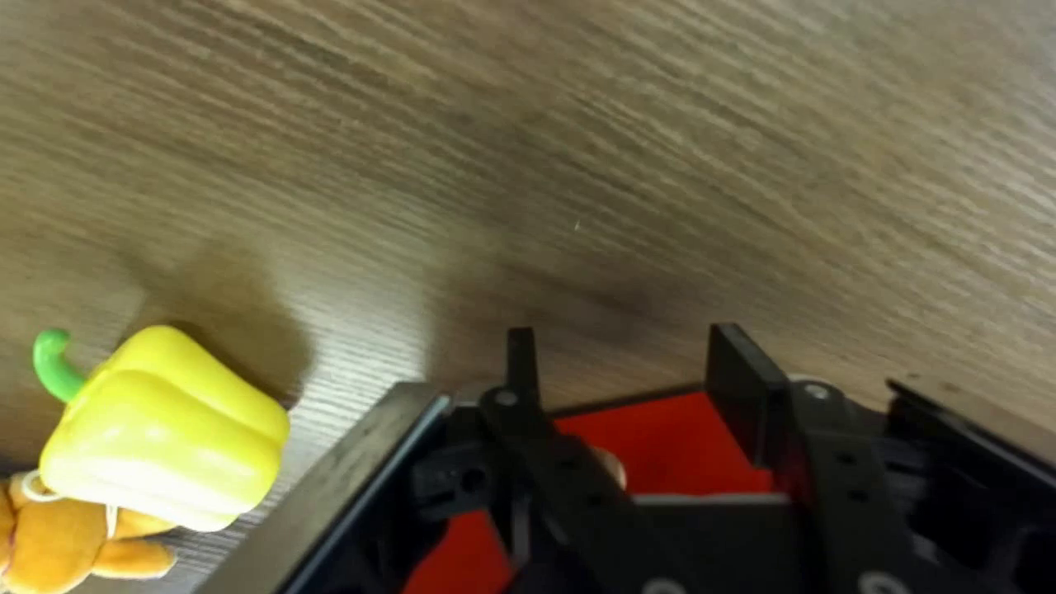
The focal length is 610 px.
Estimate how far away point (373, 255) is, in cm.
18.6
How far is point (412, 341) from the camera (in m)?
0.20
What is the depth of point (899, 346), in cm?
21.3
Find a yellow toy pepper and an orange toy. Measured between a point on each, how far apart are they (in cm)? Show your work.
Yellow toy pepper: at (162, 448), depth ≈ 16.8 cm
Orange toy: at (68, 541), depth ≈ 20.1 cm
Gap in the image plane ≈ 6.4 cm
Depth gap = 20.1 − 16.8 = 3.3 cm
Straight-line distance = √(gap in the image plane² + depth gap²) = √(6.4² + 3.3²) = 7.2 cm
